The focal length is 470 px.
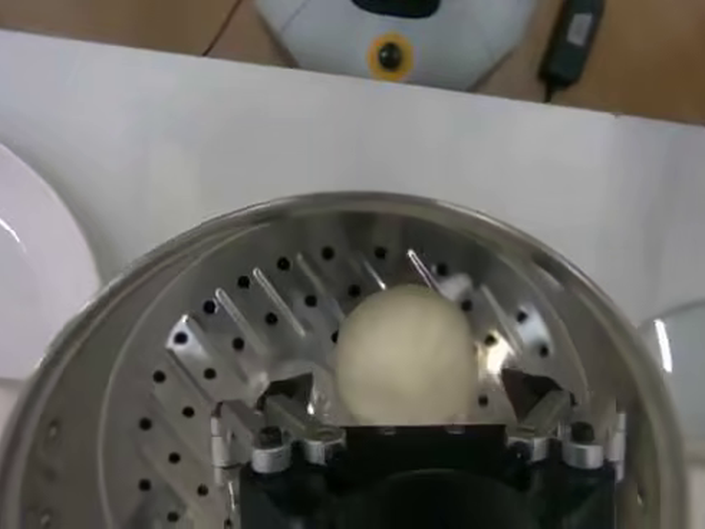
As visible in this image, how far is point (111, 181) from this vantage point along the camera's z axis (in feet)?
1.300

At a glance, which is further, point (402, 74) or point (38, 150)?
point (402, 74)

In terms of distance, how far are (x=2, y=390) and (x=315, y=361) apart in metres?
0.139

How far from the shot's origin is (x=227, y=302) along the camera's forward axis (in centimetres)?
25.7

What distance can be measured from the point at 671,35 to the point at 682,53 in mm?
54

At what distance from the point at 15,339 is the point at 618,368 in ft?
1.444

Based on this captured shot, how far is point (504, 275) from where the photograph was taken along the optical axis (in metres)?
0.259

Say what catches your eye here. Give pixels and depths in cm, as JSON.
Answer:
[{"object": "baozi", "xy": [407, 345], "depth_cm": 21.7}]

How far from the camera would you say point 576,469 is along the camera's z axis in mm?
138

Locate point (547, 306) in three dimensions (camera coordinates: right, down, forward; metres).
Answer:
(0.111, 0.024, 0.259)

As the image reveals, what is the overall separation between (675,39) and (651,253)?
1.022 metres

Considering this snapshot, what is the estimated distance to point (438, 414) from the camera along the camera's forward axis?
0.752 ft

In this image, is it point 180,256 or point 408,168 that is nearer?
point 180,256

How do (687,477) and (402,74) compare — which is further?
(402,74)

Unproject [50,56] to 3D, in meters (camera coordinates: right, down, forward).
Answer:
(-0.233, -0.161, 0.386)

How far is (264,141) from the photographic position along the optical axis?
39.6cm

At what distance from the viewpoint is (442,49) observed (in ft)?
2.837

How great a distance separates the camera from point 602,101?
1113mm
